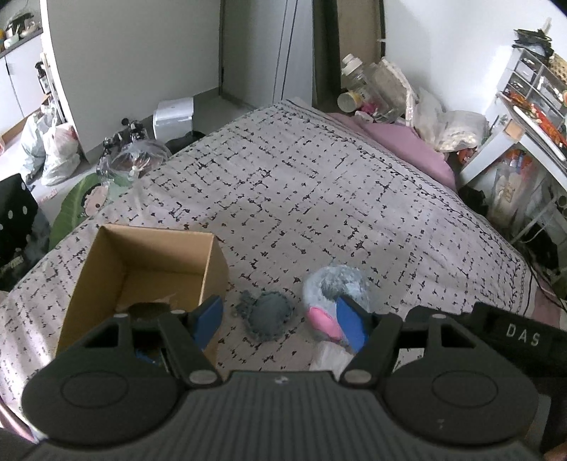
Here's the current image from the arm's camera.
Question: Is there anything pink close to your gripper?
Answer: Yes, there is a bright pink patch among the soft items near the gripper.

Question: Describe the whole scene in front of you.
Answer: Your black gripper reaches over a surface covered in light fabric with a small dark pattern, with an open brown cardboard box on the left and a few soft grey and white items in the middle. Behind the surface are pale walls, a small white box and some plastic bags. More clear bags and bottles are cluttered at the far edge, and a rack stands on the right.

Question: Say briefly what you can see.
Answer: A black gripper is held over a light surface with a small dark pattern, where an open cardboard box sits beside some soft grey, white and pink items.

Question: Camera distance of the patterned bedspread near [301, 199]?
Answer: About 43.1 centimetres.

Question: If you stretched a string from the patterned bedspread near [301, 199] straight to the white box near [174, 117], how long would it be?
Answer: About 99.5 centimetres.

